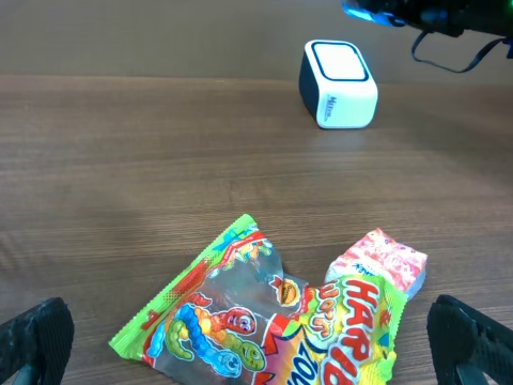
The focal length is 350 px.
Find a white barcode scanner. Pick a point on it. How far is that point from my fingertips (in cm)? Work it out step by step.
Where the fingertips would meet: pixel (249, 316), depth ≈ 9.5 cm
White barcode scanner: pixel (338, 87), depth ≈ 46.6 cm
Forward = object depth − fingertip depth = 46.6 − 9.5 = 37.1 cm
Right of the fingertips ≈ 11.6 cm
Down from the fingertips ≈ -17.6 cm
Straight-line distance = √(forward² + right² + down²) = √(37.1² + 11.6² + (-17.6)²) = 42.7 cm
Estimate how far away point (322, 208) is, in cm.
36.5
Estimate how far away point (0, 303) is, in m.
0.248
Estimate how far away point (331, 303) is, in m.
0.219
